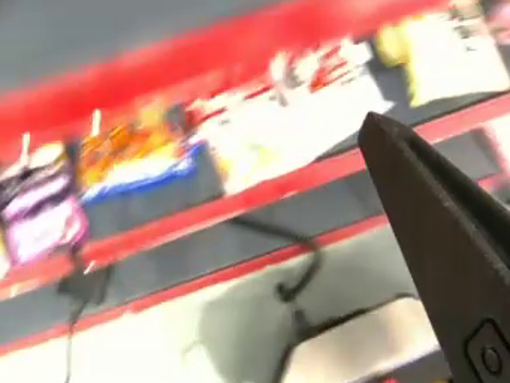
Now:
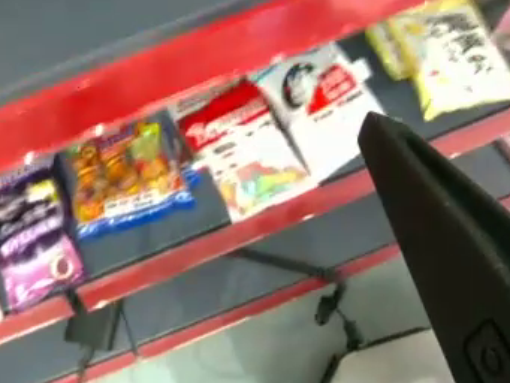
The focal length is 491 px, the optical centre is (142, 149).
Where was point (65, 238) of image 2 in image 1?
[70, 199]
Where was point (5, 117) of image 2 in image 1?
[47, 95]
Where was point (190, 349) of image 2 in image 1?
[175, 306]
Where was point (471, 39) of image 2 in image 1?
[467, 31]
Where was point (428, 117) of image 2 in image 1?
[416, 103]
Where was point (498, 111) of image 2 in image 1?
[483, 100]
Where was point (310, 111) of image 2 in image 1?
[310, 89]
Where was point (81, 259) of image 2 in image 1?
[83, 220]
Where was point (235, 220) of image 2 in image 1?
[228, 192]
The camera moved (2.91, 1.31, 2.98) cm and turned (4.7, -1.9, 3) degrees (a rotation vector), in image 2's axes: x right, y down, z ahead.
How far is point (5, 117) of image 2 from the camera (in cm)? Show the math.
Match in image 1: (47, 95)
Lens distortion: small
With the camera's turn undone = (47, 95) rotated by (-4.7, 1.9, -3) degrees = (63, 140)
Shift in x = 63 - 5 = 58 px
Pixels from centre = 63 - 142 = -79 px
Depth = (focal length × move right - pixels from centre × move ahead) / shift = (491 × 2.91 - (-79) × 2.98) / 58 = (1428.81 - (-235.42)) / 58 = 1664.23 / 58 = 28.7 cm
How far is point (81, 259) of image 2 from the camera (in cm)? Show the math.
Match in image 1: (83, 220)
Lens distortion: small
With the camera's turn undone = (83, 220) rotated by (-4.7, 1.9, -3) degrees = (104, 264)
Shift in x = 104 - 81 = 23 px
Pixels from centre = 104 - 142 = -38 px
Depth = (focal length × move right - pixels from centre × move ahead) / shift = (491 × 2.91 - (-38) × 2.98) / 23 = (1428.81 - (-113.24)) / 23 = 1542.05 / 23 = 67.0 cm
